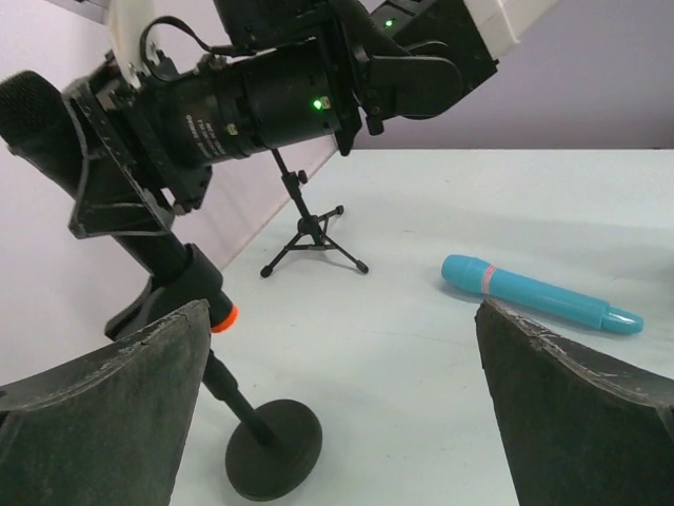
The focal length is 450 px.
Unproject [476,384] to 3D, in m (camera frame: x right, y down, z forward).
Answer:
(0.156, 0.146, 0.500)

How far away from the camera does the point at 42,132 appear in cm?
27.3

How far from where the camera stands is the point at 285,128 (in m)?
0.269

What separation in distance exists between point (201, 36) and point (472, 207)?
0.551 m

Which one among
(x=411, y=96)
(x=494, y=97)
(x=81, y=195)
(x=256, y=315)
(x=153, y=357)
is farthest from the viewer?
(x=494, y=97)

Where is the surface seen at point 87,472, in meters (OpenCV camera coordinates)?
(-0.044, 0.039, 0.080)

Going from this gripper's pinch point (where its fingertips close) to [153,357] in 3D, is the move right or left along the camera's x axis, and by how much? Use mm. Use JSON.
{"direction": "left", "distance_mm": 45}

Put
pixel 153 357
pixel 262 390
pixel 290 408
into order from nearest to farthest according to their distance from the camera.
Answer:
1. pixel 153 357
2. pixel 290 408
3. pixel 262 390

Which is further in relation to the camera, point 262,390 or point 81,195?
point 262,390

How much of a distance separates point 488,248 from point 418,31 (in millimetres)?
454

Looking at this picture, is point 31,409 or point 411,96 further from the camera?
point 411,96

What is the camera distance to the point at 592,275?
0.552 m

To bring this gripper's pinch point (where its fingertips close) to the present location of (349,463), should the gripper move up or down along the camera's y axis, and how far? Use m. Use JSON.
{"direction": "down", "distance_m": 0.207}

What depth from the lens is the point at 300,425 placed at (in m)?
0.495

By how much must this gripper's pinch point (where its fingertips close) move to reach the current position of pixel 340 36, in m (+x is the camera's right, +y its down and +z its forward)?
(0.000, -0.139, 0.102)

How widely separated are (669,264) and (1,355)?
865 mm

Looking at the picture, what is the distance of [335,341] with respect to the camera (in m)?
0.623

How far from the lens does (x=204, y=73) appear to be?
0.270 m

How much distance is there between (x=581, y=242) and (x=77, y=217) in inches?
22.77

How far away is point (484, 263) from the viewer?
582mm

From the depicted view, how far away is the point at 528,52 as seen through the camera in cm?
75.0

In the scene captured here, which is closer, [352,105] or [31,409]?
[31,409]

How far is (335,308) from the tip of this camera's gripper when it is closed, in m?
0.526

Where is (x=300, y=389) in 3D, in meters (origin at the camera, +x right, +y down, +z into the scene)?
(-0.046, 0.175, 0.583)

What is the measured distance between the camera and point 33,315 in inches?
25.37

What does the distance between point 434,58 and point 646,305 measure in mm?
420

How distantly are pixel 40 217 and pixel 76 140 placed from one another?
1.425ft
